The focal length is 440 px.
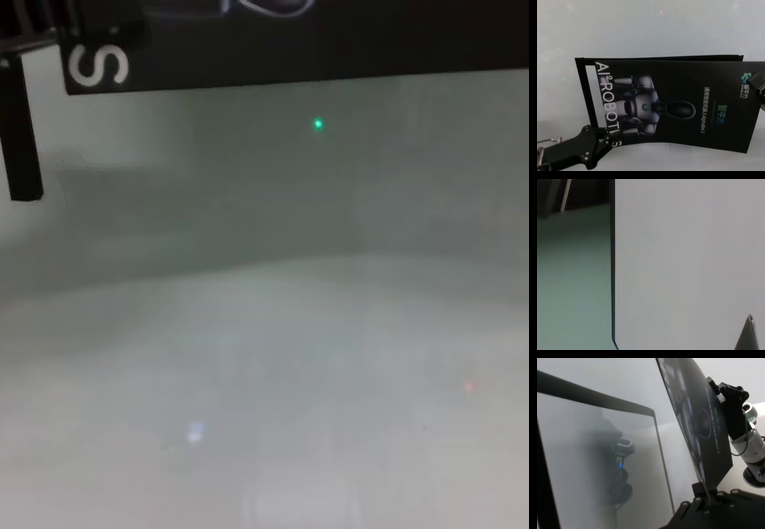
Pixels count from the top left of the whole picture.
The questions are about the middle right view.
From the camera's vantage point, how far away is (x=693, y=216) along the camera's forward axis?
41.8cm

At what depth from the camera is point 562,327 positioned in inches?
60.68

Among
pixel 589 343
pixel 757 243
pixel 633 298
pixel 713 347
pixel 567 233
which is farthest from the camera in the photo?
pixel 567 233

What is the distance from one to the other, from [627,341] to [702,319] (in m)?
0.378

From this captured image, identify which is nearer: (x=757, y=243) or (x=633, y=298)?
(x=757, y=243)

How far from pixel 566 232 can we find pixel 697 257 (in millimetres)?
1554

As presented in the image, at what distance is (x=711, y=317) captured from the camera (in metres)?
0.432

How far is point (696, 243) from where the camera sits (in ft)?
1.405

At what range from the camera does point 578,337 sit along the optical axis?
59.62 inches

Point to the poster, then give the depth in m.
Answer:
[723,234], 0.372 m

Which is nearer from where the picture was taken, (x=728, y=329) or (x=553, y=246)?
(x=728, y=329)

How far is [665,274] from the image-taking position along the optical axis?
20.88 inches

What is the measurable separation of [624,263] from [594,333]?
89.0cm

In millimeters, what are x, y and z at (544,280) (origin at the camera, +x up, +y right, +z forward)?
(-60, -409, 1696)

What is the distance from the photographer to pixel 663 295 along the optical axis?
0.552 meters

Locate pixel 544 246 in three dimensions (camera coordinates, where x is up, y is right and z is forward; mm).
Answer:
(77, -441, 1840)

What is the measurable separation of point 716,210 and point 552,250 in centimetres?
152.1

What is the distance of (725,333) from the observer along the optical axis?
16.11 inches
